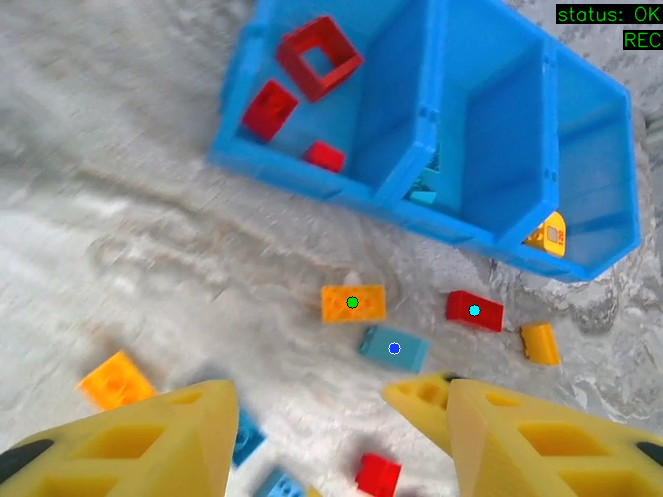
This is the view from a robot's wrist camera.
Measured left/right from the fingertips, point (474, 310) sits 144 millimeters to the right.
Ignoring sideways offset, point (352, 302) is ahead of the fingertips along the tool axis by 250 millimeters.
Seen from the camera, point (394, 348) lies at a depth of 370 millimeters.
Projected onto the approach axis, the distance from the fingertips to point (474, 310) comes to 299 millimeters.
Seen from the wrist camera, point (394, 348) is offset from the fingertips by 49 millimeters to the right.
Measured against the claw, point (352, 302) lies right.
